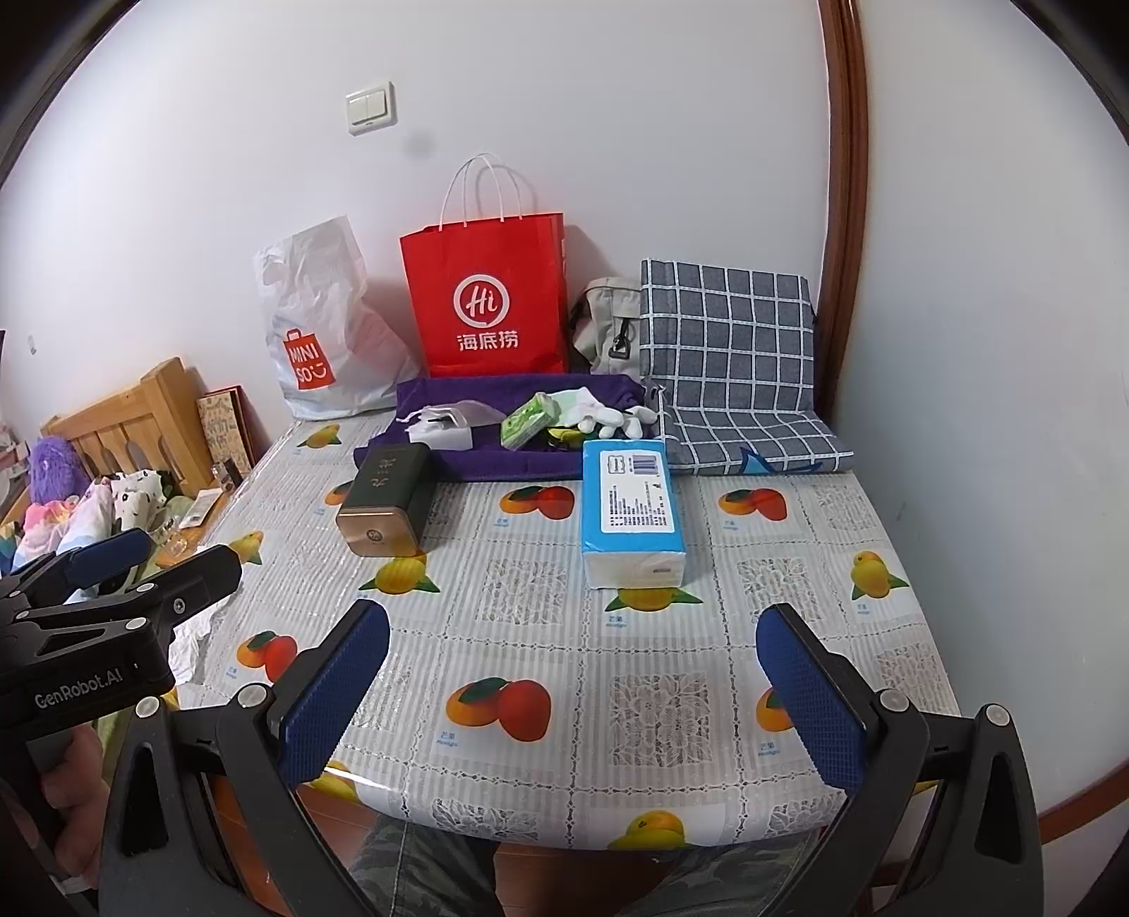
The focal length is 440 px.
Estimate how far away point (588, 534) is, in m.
0.37
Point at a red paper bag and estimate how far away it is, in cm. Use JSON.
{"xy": [484, 281], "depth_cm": 57.4}
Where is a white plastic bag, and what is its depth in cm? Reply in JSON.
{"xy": [339, 361], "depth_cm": 56.2}
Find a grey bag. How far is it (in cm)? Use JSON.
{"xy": [605, 317], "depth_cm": 62.4}
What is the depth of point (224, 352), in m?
0.74
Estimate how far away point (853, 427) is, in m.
0.68
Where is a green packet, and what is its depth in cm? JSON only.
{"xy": [538, 412], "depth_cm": 52.7}
